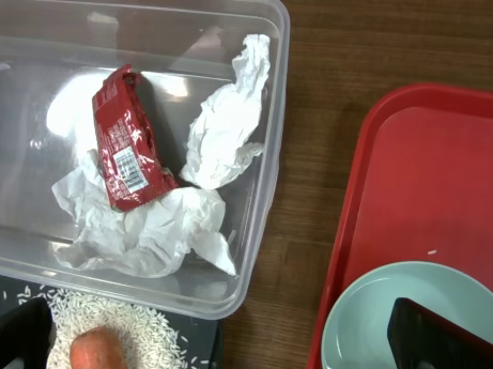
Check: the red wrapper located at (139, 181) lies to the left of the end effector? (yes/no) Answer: yes
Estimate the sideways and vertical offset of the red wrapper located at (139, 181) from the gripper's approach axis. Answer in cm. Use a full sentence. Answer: The sideways and vertical offset from the gripper's axis to the red wrapper located at (139, 181) is 6.3 cm left and 3.5 cm down.
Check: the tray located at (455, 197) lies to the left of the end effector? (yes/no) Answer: no
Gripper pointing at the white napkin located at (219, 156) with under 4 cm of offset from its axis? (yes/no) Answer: yes
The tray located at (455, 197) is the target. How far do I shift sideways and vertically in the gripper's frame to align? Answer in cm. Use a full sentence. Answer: The alignment correction needed for the tray located at (455, 197) in the tool frame is 17.7 cm right and 4.6 cm down.
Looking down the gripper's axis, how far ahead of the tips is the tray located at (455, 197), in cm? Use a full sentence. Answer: Moving straight along its axis, the tool tip reaches the level of the tray located at (455, 197) after 16.5 cm.
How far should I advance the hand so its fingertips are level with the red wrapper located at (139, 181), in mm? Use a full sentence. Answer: Along the tool axis, the red wrapper located at (139, 181) sits beyond the tool tip by 169 mm.
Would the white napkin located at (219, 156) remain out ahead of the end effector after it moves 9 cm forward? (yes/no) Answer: yes
